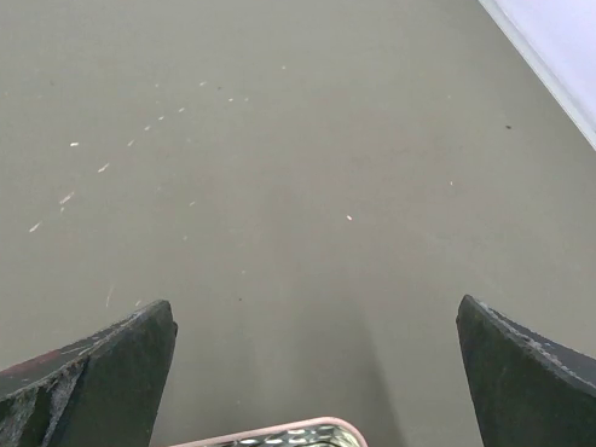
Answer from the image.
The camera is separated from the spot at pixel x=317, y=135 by 30cm.
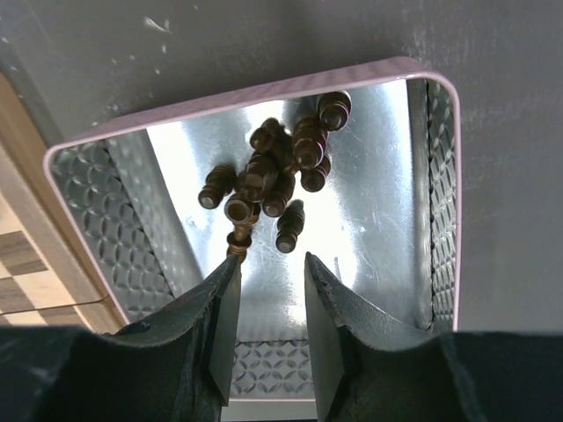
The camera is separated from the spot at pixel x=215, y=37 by 16cm.
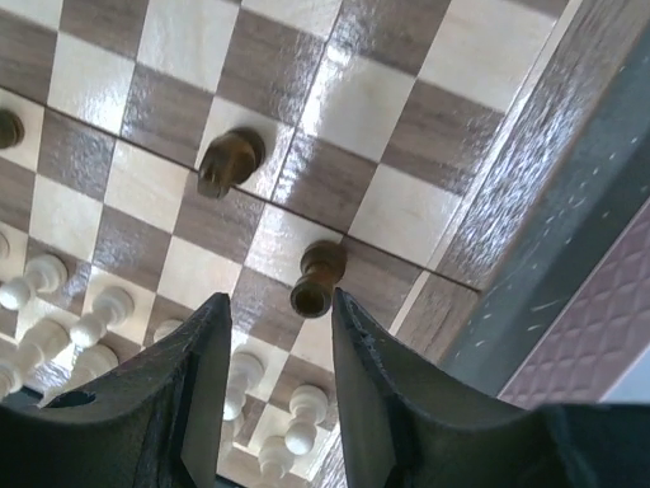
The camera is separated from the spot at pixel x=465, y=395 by 8cm.
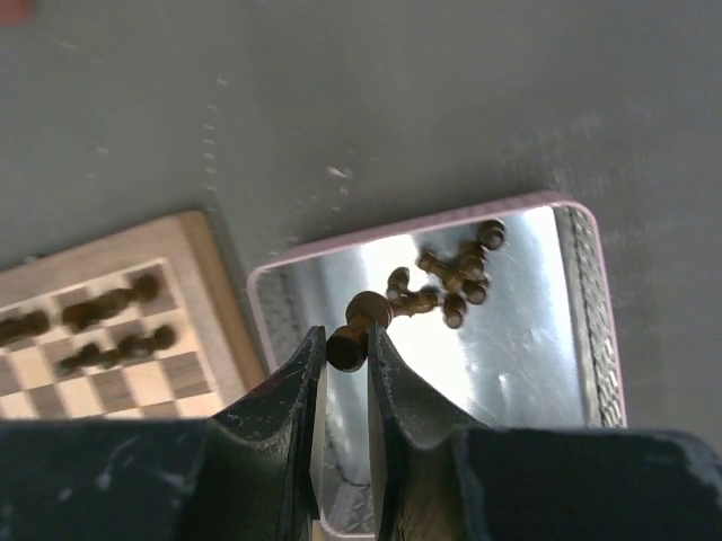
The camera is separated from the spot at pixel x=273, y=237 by 28cm.
